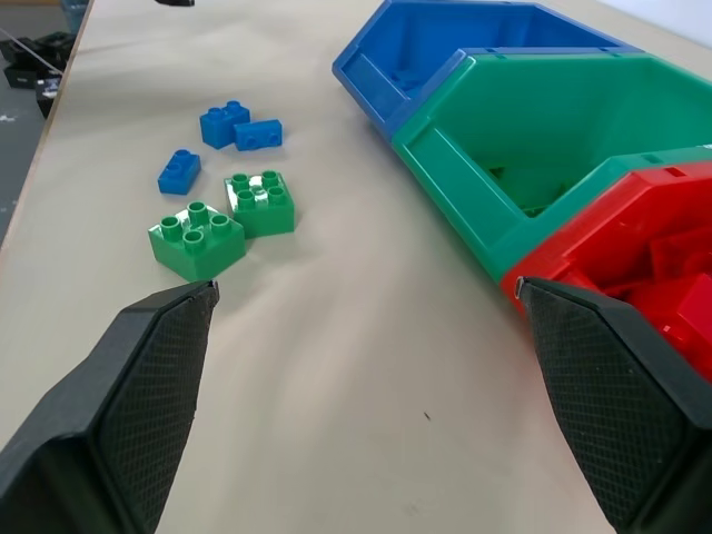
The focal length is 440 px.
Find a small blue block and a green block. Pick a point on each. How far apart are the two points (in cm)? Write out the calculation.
Small blue block: at (181, 171), depth ≈ 25.2 cm
Green block: at (196, 241), depth ≈ 19.4 cm
Offset in the image plane ≈ 5.2 cm
Depth offset = 25.2 − 19.4 = 5.8 cm
Straight-line distance = √(offset in the image plane² + depth offset²) = √(5.2² + 5.8²) = 7.8 cm
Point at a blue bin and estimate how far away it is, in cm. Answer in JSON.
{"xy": [414, 41], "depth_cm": 33.5}
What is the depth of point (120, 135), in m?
0.297
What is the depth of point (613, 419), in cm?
6.9
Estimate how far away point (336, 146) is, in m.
0.311
